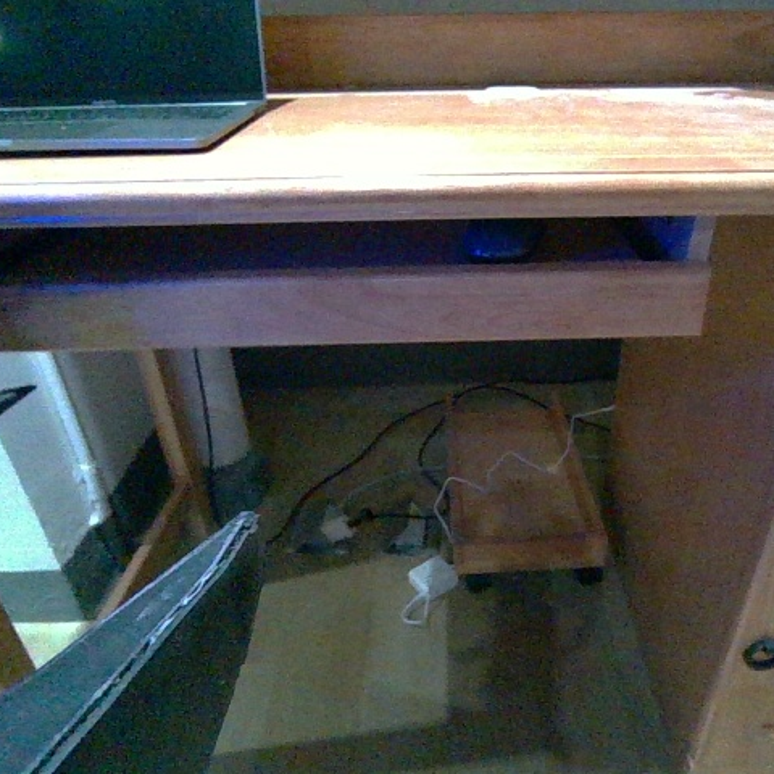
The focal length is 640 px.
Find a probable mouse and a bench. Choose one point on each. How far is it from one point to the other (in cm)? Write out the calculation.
Probable mouse: pixel (500, 241), depth ≈ 40.6 cm
Bench: pixel (599, 152), depth ≈ 43.1 cm
Difference across the image ≈ 9.5 cm
Depth difference = 43.1 - 40.6 = 2.5 cm
Total distance = √(difference across the image² + depth difference²) = √(9.5² + 2.5²) = 9.8 cm
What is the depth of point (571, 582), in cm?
111.0
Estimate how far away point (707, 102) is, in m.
0.633
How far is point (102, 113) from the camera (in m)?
0.534
